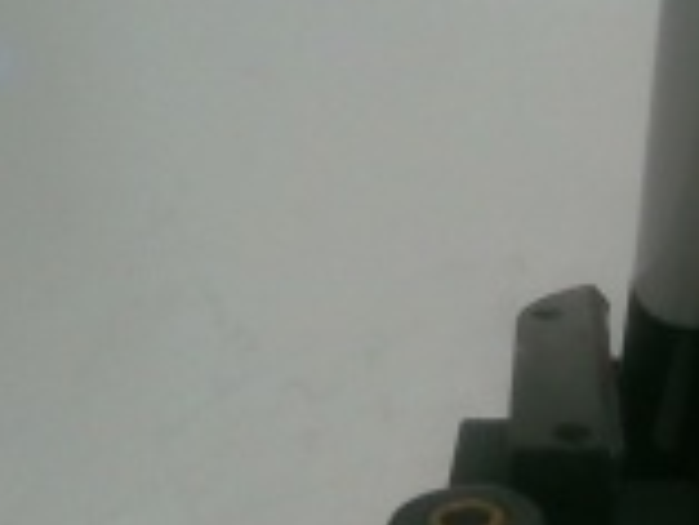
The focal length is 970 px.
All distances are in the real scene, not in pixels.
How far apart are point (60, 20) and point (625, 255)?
0.543ft

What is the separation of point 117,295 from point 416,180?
0.207ft

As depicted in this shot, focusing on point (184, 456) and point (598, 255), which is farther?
point (184, 456)

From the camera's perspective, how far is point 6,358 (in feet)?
0.66

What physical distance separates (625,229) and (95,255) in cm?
10.9

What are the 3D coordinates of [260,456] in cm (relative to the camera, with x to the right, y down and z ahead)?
(-1.3, 3.0, 15.4)

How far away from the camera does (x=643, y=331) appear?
0.09 m

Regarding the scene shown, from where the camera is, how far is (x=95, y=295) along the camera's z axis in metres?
0.20

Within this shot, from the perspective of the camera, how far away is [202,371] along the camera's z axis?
0.17m

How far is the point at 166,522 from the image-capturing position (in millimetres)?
159

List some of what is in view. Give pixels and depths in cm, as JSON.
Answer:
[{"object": "whiteboard", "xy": [193, 229], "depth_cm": 18.8}]

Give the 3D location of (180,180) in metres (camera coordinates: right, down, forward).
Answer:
(-0.030, -0.015, 0.196)

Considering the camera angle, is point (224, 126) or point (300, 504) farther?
point (224, 126)

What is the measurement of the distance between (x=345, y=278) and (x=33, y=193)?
0.09 m

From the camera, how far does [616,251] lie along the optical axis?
5.21 inches

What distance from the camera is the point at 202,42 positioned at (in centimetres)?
21.2

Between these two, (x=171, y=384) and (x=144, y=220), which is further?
(x=144, y=220)

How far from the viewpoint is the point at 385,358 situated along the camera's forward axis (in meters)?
0.15
